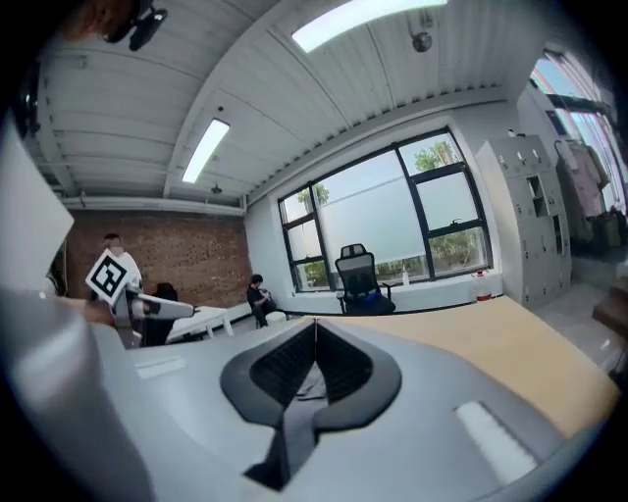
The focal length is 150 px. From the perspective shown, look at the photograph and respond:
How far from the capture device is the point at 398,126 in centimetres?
159.6

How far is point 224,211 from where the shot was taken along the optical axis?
9.541ft

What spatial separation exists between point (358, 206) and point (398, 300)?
5.179 ft

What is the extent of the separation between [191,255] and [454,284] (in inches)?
170.55

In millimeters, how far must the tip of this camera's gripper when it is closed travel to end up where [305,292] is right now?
3002

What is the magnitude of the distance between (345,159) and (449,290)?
97.45 inches

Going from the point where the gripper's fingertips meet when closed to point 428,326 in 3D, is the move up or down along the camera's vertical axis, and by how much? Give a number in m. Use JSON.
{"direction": "down", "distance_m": 0.223}

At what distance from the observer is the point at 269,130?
1649 mm

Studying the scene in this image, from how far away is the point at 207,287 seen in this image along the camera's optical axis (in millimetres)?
2547

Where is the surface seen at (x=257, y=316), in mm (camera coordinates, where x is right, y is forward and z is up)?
(-1037, 2255, -1156)

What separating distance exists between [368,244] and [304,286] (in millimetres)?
1608

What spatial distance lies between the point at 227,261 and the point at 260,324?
166.1 cm

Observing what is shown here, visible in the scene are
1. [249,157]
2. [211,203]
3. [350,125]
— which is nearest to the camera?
[350,125]

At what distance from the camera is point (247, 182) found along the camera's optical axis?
2.778 meters

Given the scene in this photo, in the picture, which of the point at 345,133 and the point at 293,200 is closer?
the point at 345,133

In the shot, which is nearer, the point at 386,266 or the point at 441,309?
the point at 441,309

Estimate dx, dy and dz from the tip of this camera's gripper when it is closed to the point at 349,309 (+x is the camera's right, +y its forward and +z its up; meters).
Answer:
(0.347, 1.437, -0.629)

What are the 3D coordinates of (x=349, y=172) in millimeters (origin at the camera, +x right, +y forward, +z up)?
(541, 2408, 1338)

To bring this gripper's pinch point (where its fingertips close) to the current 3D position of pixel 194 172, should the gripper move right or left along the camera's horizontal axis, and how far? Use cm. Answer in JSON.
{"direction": "left", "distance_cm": 164.9}

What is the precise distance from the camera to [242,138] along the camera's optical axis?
163.6 cm

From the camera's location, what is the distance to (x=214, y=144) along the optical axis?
1225mm

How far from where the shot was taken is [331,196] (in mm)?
2634

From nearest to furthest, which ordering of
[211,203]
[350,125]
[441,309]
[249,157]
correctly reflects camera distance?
[441,309] → [350,125] → [249,157] → [211,203]

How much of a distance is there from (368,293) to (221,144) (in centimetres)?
285.8

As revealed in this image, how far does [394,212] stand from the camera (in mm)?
2055

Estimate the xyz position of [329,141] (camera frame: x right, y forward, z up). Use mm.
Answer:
(162, 2068, 1706)

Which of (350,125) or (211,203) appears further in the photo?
(211,203)
